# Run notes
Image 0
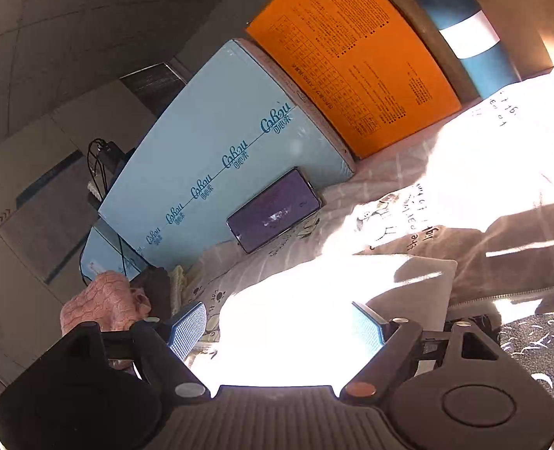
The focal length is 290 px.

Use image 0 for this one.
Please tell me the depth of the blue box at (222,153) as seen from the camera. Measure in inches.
In camera coordinates, the blue box at (222,153) has a depth of 17.2 inches.
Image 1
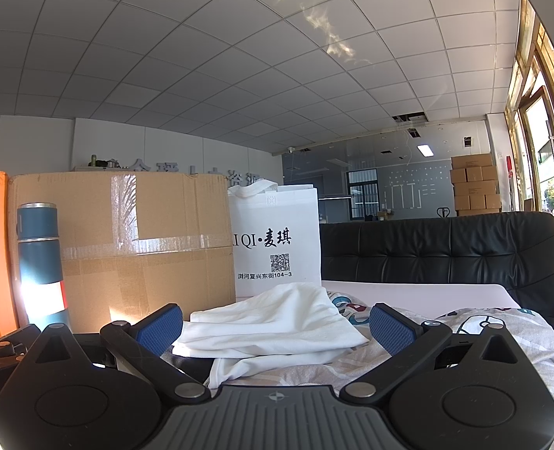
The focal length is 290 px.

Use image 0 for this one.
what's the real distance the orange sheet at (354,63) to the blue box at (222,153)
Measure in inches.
Between the orange sheet at (354,63) and the blue box at (222,153), the distance is 9.5 inches.
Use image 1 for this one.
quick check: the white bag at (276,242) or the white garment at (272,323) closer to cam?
Of the white bag at (276,242) and the white garment at (272,323), the camera is closer to the white garment.
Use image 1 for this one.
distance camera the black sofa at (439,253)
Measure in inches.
The black sofa at (439,253) appears at a camera distance of 52.5 inches.
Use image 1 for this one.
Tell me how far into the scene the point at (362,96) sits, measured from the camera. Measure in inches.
The range from the camera to the point at (362,96) is 142.0 inches.
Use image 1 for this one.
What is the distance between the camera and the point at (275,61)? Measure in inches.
In camera coordinates, the point at (275,61) has a depth of 107.6 inches.
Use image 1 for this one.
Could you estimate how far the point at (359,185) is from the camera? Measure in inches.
The z-distance from the camera to the point at (359,185) is 258.6 inches.
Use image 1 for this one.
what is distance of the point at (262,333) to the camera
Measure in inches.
In camera coordinates, the point at (262,333) has a depth of 13.2 inches.
